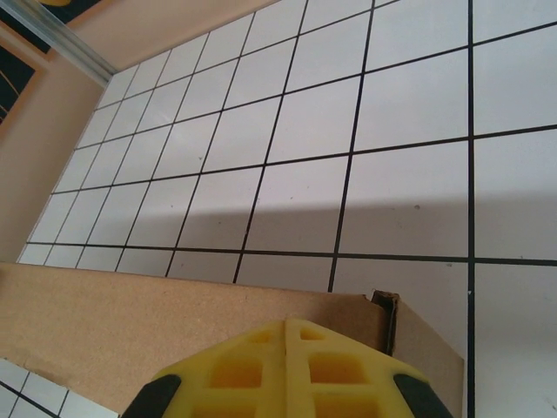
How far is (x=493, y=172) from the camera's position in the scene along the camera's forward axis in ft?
0.812

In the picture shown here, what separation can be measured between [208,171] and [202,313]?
321 mm

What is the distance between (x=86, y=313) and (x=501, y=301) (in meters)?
0.235

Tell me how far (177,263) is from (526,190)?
1.075 feet

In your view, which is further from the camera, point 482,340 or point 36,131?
point 36,131

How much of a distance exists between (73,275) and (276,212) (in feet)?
0.637

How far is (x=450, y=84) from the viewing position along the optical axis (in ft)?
0.978

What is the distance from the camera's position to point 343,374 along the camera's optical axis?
0.234ft

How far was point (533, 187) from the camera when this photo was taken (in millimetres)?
230

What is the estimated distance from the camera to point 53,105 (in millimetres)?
720

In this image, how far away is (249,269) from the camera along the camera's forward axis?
326 mm

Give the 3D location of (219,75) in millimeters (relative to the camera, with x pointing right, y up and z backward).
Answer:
(-88, 206, -514)

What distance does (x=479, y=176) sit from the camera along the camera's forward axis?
0.826ft

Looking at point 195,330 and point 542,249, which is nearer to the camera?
point 195,330

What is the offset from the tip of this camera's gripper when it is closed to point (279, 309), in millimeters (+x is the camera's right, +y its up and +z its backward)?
(-2, 4, -15)

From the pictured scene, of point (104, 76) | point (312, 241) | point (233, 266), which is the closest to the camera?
point (312, 241)

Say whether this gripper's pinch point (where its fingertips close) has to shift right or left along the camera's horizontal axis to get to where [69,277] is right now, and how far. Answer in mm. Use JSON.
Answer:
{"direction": "left", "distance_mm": 113}

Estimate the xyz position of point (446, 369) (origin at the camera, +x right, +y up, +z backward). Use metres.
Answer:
(0.080, -0.075, -0.163)

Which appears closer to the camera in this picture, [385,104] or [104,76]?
[385,104]

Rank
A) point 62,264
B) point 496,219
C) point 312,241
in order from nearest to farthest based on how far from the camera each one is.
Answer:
point 496,219 → point 312,241 → point 62,264

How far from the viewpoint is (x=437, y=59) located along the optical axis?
317 mm

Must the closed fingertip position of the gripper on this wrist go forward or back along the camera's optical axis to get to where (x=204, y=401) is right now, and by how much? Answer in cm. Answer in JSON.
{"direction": "back", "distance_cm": 3.5}

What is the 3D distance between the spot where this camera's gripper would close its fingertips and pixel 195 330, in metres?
0.043

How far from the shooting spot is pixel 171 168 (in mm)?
472

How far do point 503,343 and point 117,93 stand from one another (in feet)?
2.476

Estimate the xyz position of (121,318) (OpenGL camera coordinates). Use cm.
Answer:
(-6.7, -4.5, -14.5)

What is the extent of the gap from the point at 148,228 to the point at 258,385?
1.326 feet
